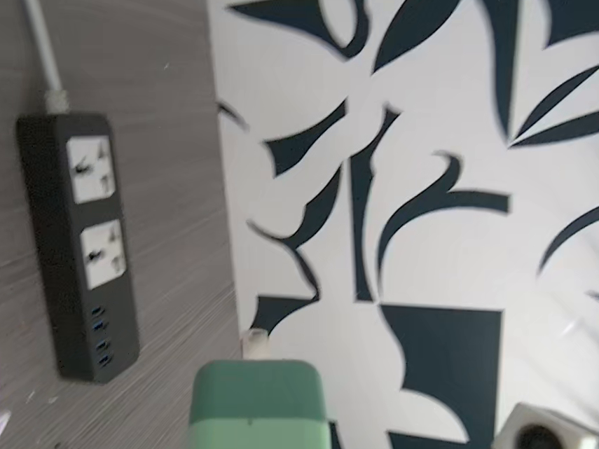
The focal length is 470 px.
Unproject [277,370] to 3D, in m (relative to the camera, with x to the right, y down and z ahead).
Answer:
(-0.004, 0.024, 0.081)

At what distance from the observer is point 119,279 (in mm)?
302

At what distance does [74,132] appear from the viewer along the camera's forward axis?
0.27 metres

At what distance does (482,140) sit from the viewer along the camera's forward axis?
514 millimetres

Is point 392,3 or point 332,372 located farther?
point 332,372

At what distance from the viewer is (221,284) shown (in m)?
0.52

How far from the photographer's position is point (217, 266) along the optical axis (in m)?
0.51

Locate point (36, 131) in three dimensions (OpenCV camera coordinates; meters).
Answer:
(-0.150, -0.049, 0.258)

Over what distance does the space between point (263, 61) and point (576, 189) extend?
1.146 feet

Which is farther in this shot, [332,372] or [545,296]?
[332,372]

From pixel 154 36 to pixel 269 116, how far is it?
18.8 centimetres

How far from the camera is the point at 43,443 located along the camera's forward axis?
270 mm

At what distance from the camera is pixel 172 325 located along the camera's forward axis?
0.42 m

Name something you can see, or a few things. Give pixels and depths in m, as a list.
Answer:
- black power strip (78, 244): 0.269 m

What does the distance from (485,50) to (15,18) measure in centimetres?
41.6

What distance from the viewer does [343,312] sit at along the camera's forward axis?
23.25 inches

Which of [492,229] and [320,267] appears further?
[320,267]

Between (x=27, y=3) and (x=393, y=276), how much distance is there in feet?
1.43
